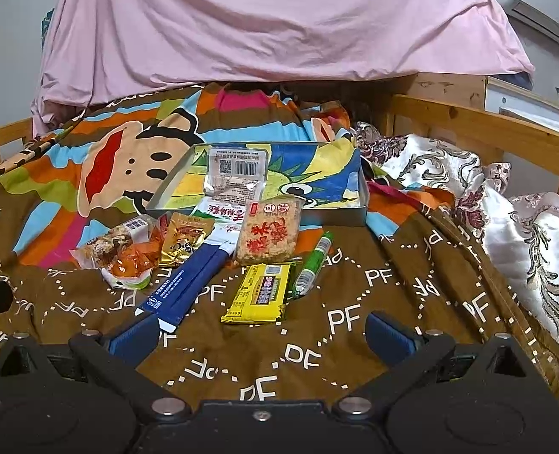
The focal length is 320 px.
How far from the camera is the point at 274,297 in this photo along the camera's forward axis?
29.8 cm

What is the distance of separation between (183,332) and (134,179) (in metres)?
0.43

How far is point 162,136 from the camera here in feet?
2.22

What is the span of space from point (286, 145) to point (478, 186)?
16.09 inches

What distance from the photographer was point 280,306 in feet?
0.94

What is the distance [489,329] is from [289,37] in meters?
0.80

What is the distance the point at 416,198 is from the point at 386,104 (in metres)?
0.54

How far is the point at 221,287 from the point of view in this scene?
0.33m

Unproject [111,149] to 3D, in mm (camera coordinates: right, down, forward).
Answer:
(-377, -179, 636)

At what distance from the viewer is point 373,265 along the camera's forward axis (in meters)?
0.35

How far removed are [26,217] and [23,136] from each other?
1.758 feet

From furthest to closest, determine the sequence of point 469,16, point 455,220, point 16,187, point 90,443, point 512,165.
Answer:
1. point 469,16
2. point 16,187
3. point 512,165
4. point 455,220
5. point 90,443

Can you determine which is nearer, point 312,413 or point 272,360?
point 312,413

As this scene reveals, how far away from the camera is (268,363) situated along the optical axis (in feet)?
0.69

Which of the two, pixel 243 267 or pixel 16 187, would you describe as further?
pixel 16 187

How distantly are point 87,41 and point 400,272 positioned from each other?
3.807 feet

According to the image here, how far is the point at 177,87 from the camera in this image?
31.49 inches

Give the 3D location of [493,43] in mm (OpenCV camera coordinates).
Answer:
(570, -485, 592)

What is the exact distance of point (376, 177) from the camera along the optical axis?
567mm

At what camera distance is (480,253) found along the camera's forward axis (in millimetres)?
284

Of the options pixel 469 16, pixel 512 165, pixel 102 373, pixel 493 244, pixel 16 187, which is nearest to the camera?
pixel 102 373

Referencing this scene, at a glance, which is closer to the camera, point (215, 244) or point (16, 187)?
point (215, 244)

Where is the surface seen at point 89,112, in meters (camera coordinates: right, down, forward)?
(-0.604, -0.376, 0.844)
